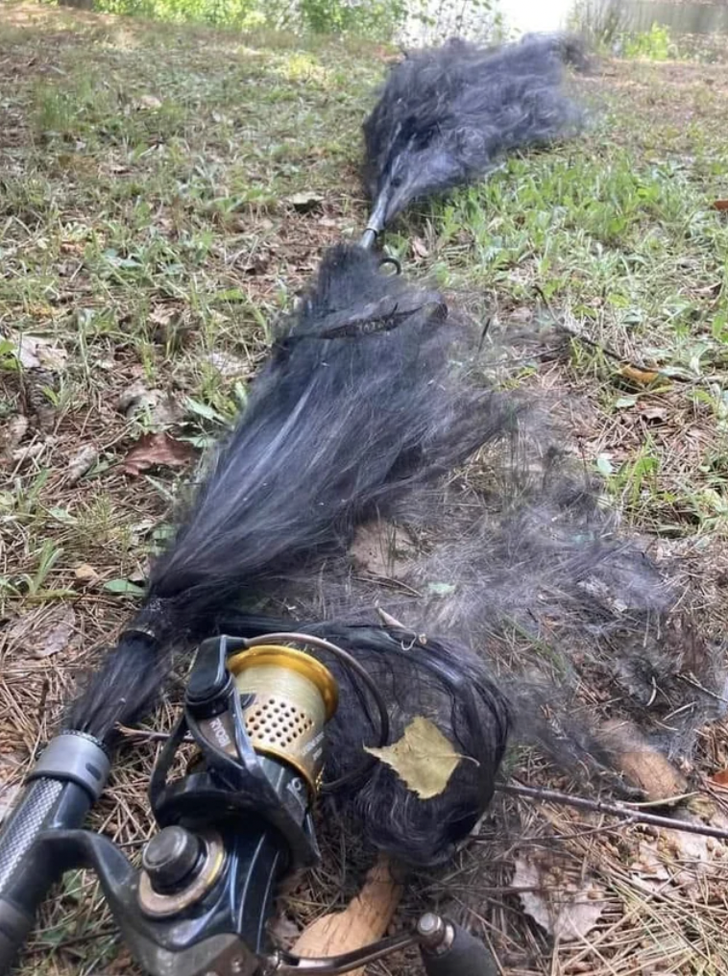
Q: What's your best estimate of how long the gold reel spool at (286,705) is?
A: About 2.6 inches.
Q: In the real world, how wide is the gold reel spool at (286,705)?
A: About 1.6 inches.
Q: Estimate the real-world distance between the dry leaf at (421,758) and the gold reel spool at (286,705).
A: About 2.4 inches.
